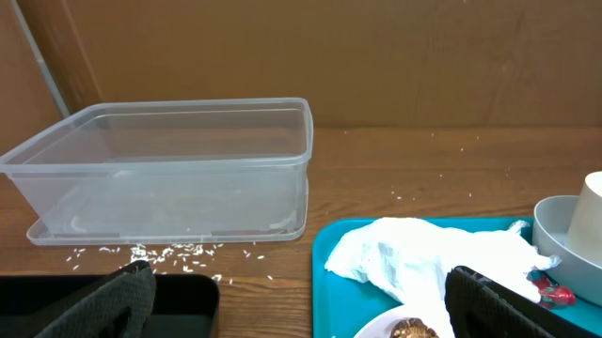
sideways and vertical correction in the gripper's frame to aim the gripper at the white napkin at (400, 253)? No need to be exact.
Right by 8 centimeters and down by 11 centimeters.
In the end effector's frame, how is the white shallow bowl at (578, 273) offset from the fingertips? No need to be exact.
Right by 23 centimeters, down by 12 centimeters and forward by 12 centimeters.
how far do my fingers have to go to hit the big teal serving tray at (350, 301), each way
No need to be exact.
Right by 4 centimeters, down by 15 centimeters and forward by 12 centimeters.
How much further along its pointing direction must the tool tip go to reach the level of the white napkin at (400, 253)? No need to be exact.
Roughly 13 centimeters.
